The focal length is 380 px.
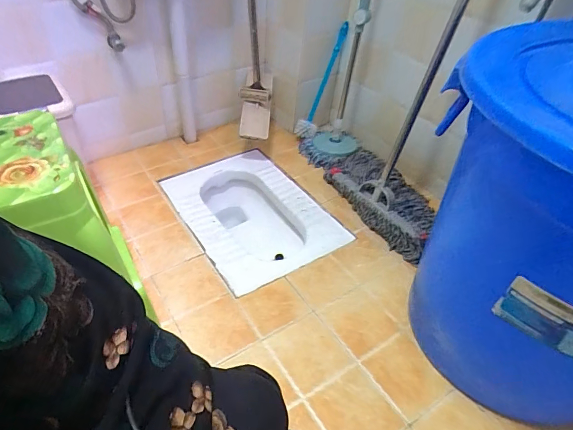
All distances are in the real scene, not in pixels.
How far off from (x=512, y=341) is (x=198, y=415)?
0.673 metres

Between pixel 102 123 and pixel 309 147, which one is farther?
pixel 309 147

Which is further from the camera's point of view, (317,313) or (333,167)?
(333,167)

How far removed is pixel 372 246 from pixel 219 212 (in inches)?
21.82

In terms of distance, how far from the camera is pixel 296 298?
0.934 m

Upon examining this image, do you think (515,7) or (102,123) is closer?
(515,7)

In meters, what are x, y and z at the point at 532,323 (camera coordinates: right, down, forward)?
(0.359, 0.159, 0.597)

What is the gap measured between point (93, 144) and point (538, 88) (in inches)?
46.48

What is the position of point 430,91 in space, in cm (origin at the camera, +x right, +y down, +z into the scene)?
(37.3, -32.2, 103.6)

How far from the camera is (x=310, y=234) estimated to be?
1.162 meters

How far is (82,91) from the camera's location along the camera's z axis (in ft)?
3.659

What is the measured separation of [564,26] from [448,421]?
0.774m

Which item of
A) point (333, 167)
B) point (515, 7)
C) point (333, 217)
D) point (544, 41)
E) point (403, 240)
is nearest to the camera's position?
point (544, 41)

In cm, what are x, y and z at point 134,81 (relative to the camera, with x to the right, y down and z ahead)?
(-48.5, -42.7, 118.1)

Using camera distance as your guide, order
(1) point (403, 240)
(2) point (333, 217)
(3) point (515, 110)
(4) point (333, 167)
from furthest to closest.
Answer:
(4) point (333, 167)
(2) point (333, 217)
(1) point (403, 240)
(3) point (515, 110)

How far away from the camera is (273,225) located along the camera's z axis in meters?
1.288

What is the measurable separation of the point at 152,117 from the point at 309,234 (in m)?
0.677

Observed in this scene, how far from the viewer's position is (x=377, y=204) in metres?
1.148

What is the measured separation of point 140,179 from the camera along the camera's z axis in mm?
1194

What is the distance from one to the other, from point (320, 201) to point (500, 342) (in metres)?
0.616

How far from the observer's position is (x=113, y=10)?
1.035 metres

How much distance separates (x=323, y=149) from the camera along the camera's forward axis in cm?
135.7

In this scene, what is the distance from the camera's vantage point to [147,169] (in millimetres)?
1239
